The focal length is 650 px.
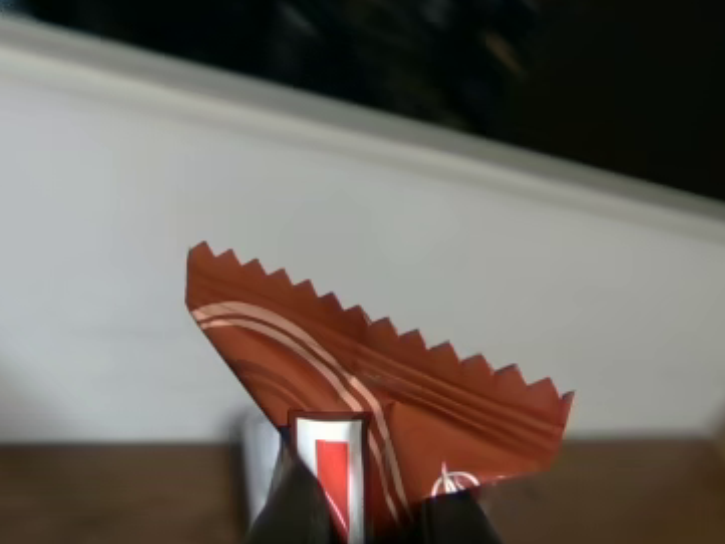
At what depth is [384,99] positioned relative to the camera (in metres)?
0.645

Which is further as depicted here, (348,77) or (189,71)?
(348,77)

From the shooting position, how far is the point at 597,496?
2.854 ft

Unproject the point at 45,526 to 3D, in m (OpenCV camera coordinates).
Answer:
(-0.268, 0.215, 0.553)

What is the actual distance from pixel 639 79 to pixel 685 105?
3.21 inches

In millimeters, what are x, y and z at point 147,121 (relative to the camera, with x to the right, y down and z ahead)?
(-152, -106, 457)

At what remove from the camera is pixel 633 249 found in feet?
2.373

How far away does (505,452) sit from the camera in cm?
7.9

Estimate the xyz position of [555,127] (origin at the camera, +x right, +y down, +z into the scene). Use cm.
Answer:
(21.3, -16.0, 71.8)

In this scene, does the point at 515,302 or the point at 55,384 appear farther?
the point at 515,302

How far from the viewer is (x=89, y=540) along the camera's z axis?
0.559m

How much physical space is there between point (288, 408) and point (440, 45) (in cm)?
60.2

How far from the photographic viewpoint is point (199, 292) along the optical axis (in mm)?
83

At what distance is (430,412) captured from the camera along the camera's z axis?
3.12 inches

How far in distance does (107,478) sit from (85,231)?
0.831ft

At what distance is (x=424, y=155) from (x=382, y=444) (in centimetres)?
49.7

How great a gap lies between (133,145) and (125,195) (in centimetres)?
4.2

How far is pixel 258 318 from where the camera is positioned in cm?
8.2

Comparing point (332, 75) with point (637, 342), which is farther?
point (637, 342)

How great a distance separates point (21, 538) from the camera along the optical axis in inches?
21.12

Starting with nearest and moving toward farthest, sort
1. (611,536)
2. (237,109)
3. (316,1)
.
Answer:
(237,109) → (316,1) → (611,536)

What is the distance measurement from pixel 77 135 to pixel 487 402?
43.7 centimetres

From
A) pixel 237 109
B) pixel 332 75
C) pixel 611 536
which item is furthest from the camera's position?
pixel 611 536
